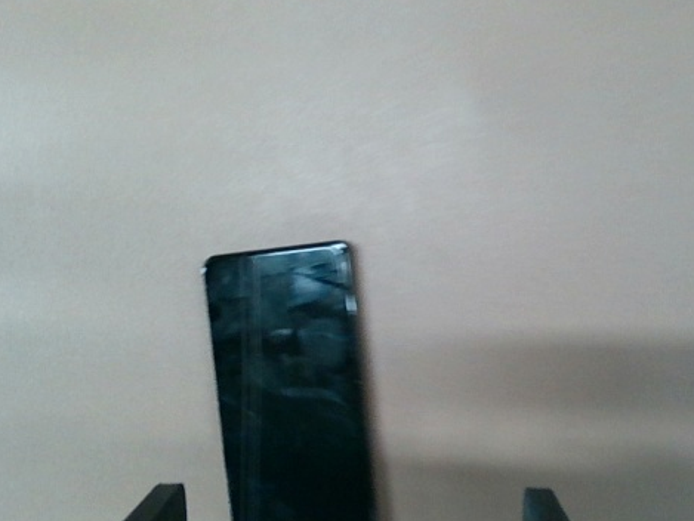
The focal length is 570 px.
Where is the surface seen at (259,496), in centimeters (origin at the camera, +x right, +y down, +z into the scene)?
(-4.3, 11.7, 28.0)

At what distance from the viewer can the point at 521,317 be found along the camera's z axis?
0.828ft

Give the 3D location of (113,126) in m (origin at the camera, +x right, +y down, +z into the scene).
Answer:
(-0.117, -0.067, 0.303)

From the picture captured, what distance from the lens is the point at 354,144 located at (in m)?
0.272

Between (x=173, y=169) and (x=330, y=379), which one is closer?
(x=330, y=379)

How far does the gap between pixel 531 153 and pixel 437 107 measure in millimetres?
48

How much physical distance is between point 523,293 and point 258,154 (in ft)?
0.465

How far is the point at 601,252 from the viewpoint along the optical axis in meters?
0.243

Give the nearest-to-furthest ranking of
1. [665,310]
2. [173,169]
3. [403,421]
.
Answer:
1. [665,310]
2. [403,421]
3. [173,169]

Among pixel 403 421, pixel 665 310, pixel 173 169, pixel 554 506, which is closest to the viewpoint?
pixel 554 506

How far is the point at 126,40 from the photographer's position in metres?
0.301

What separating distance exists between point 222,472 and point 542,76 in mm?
244

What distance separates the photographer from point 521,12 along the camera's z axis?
0.252 m

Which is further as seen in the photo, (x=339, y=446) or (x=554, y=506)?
(x=339, y=446)

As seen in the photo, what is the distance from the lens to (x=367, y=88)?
270 mm

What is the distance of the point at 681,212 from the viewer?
0.235m

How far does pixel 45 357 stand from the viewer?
315 mm

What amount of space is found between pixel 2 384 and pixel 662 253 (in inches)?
13.45

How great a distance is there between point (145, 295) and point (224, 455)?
90 mm

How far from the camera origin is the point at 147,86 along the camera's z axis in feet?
0.979

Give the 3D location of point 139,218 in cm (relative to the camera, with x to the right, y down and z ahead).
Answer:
(-10.4, -2.1, 30.0)

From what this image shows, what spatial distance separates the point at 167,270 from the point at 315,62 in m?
0.125

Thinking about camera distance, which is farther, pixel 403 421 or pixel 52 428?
pixel 52 428
